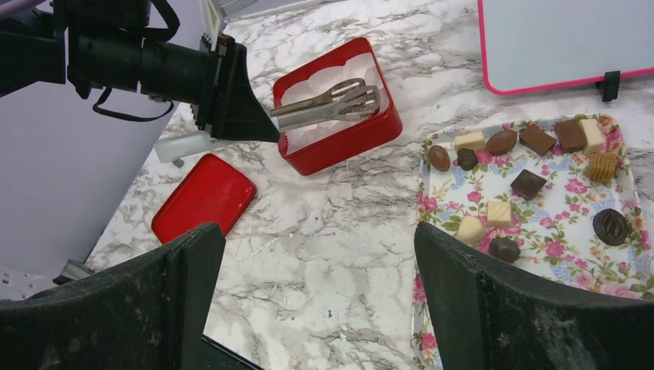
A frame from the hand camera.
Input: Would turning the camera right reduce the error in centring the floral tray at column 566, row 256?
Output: yes
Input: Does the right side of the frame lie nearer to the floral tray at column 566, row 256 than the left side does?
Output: yes
